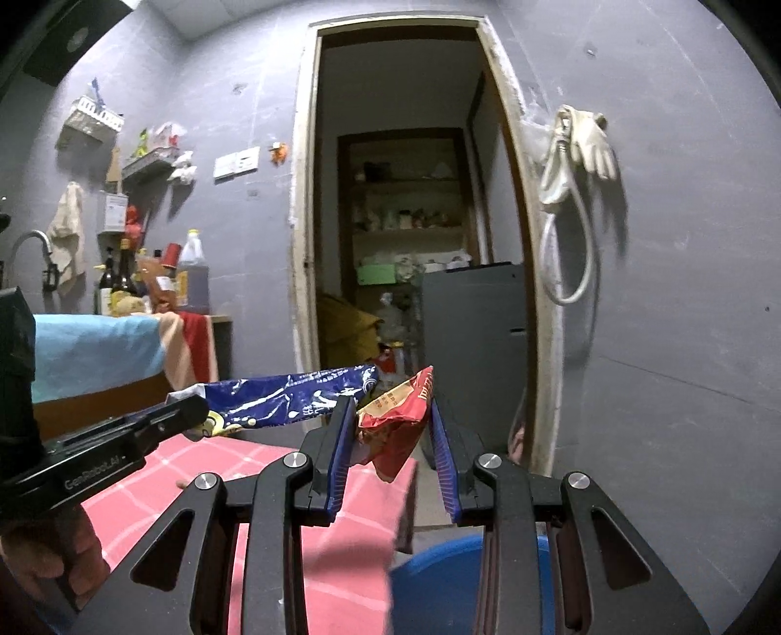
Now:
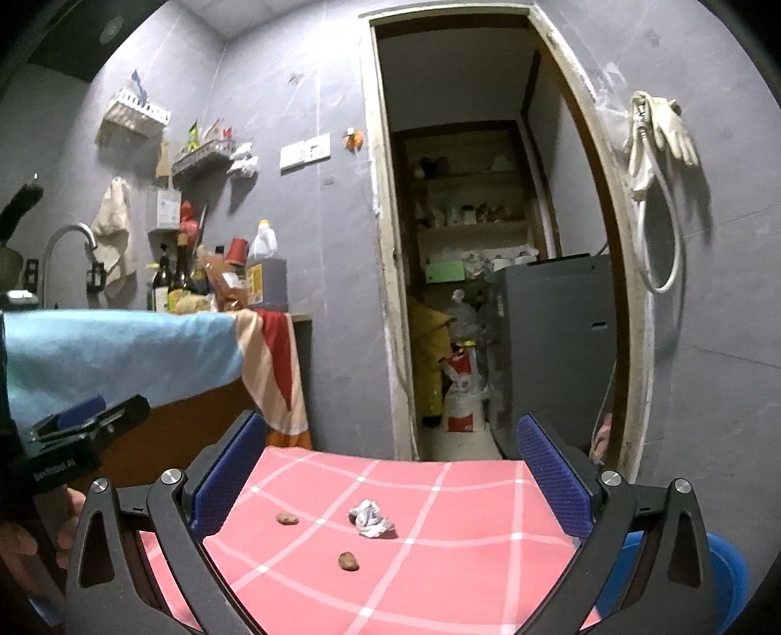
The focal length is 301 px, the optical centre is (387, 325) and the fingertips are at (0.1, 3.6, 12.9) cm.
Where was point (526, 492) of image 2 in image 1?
[371, 477]
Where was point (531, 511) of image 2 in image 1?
[366, 493]
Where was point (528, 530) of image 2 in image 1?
[352, 511]
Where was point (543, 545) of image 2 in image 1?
[362, 527]
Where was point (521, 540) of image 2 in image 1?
[342, 517]
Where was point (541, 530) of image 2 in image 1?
[366, 512]
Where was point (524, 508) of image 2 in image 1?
[358, 490]
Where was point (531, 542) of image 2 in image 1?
[351, 522]
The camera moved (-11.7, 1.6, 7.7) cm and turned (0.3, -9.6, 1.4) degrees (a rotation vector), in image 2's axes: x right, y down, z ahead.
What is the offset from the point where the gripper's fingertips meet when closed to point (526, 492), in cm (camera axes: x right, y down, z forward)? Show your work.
In image 1: (371, 477)
Lens distortion: too large to triangulate
Depth by eye ≈ 27.3 cm
Right of the camera ≈ 15.6 cm
Down from the camera ≈ 18.8 cm
From the fingertips = (right, down, depth) − fingertips = (15.6, 18.8, 27.3) − (0.1, 3.6, 12.9) = (15.5, 15.2, 14.4) cm
Would the fingertips close on that exact spot? no
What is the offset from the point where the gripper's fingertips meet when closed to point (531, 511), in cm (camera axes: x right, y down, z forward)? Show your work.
In image 1: (366, 493)
Lens distortion: too large to triangulate
Depth by eye ≈ 23.8 cm
Right of the camera ≈ 14.8 cm
Down from the camera ≈ 19.0 cm
From the fingertips = (right, down, depth) − fingertips = (14.8, 19.0, 23.8) − (0.1, 3.6, 12.9) = (14.7, 15.4, 10.9) cm
Would the fingertips close on that exact spot? no
